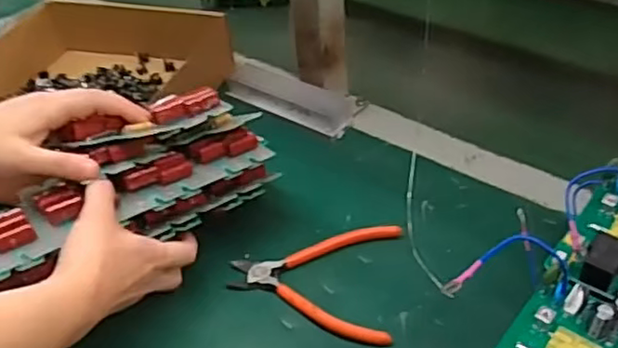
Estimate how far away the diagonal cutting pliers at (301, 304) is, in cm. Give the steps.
Opposite edges: (228, 285), (402, 228)
Real size across the view ~ 15.3 cm
Apparent size = sqrt((402 - 228)**2 + (285 - 228)**2) = 183 px
Focal length ~ 620 px
Depth = focal length * real size / apparent size = 620 * 15.3 / 183 = 51.8 cm
